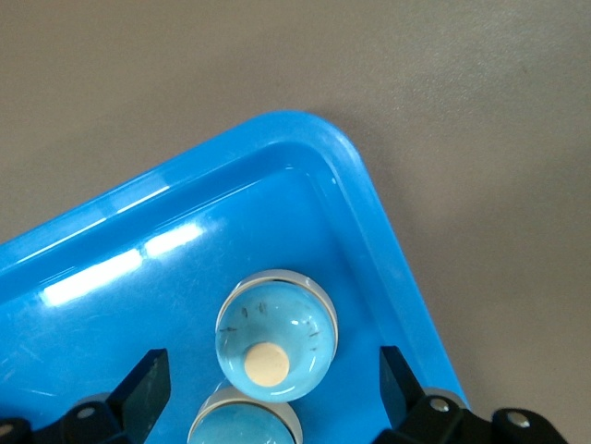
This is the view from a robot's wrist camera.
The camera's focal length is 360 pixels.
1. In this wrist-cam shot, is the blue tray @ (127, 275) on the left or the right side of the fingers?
left
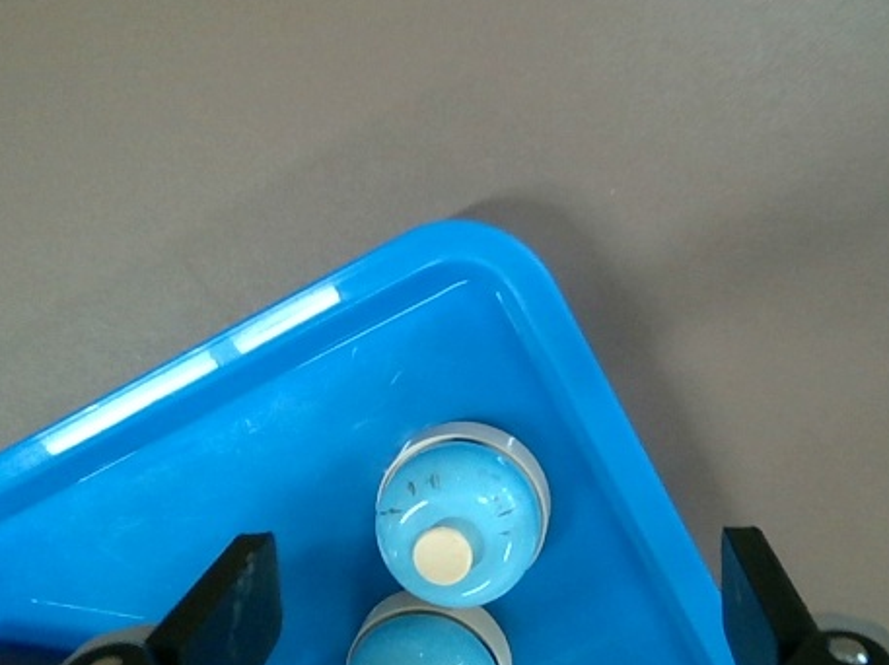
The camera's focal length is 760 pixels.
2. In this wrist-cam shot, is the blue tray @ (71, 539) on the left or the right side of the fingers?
left
